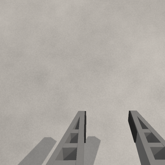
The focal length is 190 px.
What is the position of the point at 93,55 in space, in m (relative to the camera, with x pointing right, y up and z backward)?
(0.009, 0.020, -0.148)

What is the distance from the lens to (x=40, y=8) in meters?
0.16

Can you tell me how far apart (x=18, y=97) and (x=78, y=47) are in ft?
0.19

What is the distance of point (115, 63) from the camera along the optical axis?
0.478 ft

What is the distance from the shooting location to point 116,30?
15.3cm

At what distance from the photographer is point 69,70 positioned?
14.7 cm

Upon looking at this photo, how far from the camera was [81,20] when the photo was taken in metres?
0.16

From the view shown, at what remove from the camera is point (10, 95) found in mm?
145

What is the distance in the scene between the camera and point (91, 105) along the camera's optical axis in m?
0.14

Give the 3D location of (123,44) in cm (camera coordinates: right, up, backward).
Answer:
(3.2, 2.9, -14.9)

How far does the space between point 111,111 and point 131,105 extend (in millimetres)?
15

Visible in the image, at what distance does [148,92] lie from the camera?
138 millimetres

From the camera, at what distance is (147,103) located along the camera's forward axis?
5.37 inches

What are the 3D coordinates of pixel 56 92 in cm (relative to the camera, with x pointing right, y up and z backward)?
(-1.9, -0.7, -14.3)
